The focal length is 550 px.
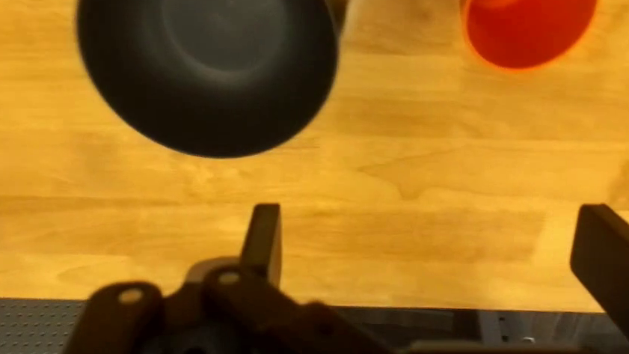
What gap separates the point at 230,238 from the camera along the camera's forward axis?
0.558 metres

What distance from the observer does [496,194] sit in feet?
1.649

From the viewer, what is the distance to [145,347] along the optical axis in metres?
0.101

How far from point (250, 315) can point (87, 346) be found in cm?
2.8

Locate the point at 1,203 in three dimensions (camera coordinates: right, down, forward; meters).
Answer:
(-0.305, 0.025, 0.546)

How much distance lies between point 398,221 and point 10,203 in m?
0.379

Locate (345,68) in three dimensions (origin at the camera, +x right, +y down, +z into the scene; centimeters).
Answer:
(2.5, -8.6, 43.1)

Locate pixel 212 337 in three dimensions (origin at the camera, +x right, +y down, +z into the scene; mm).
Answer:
(-21, 33, 114)

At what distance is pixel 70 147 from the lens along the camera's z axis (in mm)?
497

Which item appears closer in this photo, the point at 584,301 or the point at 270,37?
the point at 270,37

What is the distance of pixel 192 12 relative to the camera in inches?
16.14

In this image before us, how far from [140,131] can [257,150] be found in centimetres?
8.8

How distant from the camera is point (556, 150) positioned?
468 mm

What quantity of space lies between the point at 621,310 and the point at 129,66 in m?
0.370

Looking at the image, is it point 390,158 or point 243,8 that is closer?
point 243,8

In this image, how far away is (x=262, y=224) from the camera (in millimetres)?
141

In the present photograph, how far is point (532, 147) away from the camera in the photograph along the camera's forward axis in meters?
0.467

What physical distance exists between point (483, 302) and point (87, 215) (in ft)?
1.390

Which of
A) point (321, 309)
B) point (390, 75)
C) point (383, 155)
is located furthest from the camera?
point (383, 155)

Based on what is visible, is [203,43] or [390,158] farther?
[390,158]

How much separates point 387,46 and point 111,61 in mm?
205

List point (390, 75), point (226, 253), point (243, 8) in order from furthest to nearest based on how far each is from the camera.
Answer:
point (226, 253) → point (390, 75) → point (243, 8)

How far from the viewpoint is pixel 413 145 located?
1.551 ft
